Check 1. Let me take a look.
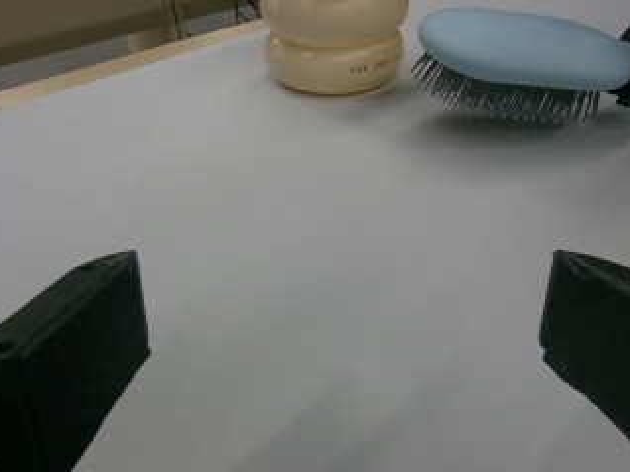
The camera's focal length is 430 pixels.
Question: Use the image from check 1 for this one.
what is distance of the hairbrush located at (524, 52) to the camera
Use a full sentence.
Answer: Measured from the camera, the hairbrush located at (524, 52) is 231 mm away.

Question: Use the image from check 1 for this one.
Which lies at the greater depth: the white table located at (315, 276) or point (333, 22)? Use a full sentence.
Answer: Out of the white table located at (315, 276) and point (333, 22), the one further from the camera is point (333, 22).

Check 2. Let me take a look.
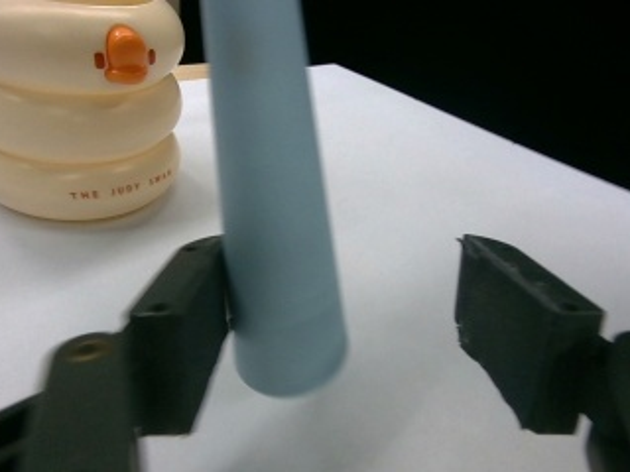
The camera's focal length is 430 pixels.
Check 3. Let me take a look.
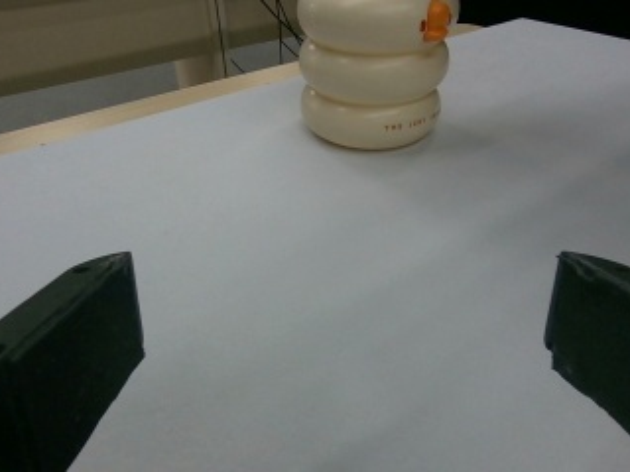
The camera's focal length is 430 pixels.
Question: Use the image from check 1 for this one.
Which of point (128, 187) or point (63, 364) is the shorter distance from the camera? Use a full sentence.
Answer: Of the two, point (128, 187) and point (63, 364), the one nearest the camera is point (63, 364).

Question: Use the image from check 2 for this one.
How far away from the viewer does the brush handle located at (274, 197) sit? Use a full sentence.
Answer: The camera sees the brush handle located at (274, 197) at a depth of 95 mm.

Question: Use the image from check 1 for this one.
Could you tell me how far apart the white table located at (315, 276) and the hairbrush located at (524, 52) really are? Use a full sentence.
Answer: The distance of the white table located at (315, 276) from the hairbrush located at (524, 52) is about 169 mm.

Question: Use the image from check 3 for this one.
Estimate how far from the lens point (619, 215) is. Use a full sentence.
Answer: The scene depth at point (619, 215) is 250 mm.

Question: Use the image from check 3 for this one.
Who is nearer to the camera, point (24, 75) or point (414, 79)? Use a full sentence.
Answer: Looking at point (24, 75) and point (414, 79), the camera sits closer to point (414, 79).

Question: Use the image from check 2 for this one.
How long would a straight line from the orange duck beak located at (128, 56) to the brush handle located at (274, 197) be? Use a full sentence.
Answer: Measured point to point, the orange duck beak located at (128, 56) and the brush handle located at (274, 197) are 118 mm apart.

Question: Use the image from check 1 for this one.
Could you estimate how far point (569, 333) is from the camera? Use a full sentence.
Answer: Seen from the camera, point (569, 333) lies at a depth of 86 mm.

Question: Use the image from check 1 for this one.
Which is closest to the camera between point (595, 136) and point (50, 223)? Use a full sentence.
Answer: Measured from the camera, the closer of point (595, 136) and point (50, 223) is point (50, 223).

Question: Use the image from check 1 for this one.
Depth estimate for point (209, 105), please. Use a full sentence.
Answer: By my estimate, point (209, 105) is 302 mm from the camera.

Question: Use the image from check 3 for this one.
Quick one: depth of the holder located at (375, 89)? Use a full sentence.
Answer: The photo places the holder located at (375, 89) at a depth of 268 mm.

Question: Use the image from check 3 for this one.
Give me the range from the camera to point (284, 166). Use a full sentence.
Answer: The depth of point (284, 166) is 292 mm.

